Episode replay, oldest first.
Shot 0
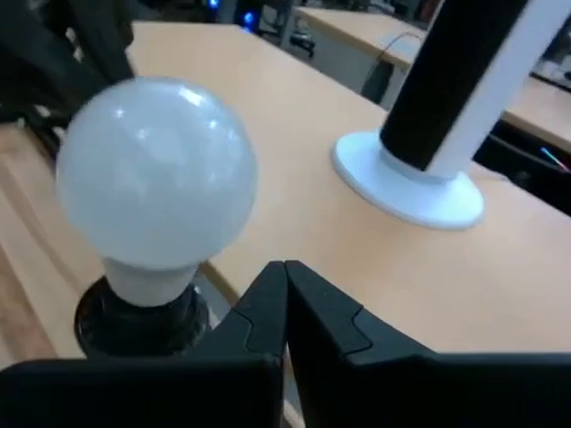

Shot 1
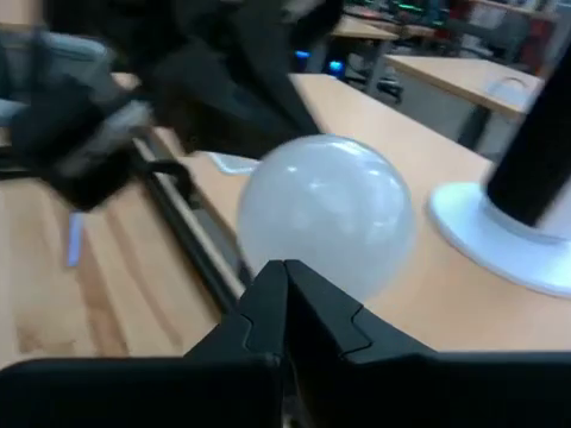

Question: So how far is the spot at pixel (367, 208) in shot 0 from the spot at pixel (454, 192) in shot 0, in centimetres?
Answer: I get 18.5 cm.

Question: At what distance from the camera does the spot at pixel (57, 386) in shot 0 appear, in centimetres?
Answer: Maybe 3.3 cm.

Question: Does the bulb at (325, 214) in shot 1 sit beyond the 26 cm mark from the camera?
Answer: no

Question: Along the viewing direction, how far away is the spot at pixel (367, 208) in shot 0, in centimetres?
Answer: It's 65.0 cm away.

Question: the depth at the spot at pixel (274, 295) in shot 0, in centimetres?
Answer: 8.3 cm, roughly.

